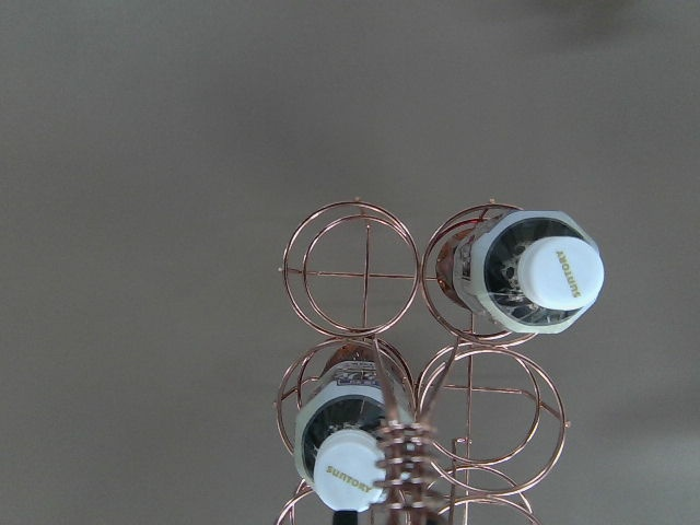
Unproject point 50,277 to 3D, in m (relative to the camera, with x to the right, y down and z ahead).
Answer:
(-0.317, 0.012, 0.537)

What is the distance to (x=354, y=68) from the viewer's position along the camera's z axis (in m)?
0.521

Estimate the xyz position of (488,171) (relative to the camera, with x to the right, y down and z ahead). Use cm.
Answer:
(14.1, -9.7, 52.3)

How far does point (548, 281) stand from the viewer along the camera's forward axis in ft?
0.645

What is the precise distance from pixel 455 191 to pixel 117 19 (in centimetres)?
39.2

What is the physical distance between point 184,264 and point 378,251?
204 millimetres

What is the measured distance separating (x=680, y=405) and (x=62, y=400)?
65.3 centimetres

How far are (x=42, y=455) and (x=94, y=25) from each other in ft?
1.510

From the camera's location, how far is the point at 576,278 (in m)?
0.196

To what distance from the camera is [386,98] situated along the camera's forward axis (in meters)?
0.522

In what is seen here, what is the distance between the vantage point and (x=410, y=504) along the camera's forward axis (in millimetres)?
194

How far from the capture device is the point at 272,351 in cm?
53.6

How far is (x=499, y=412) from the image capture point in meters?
0.530

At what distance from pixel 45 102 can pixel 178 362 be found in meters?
0.307

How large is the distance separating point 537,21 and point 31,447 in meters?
0.696

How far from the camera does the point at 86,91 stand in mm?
529

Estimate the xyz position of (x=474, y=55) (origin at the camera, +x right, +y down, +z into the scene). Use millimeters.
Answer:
(126, -214, 518)

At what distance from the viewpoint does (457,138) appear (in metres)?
0.522
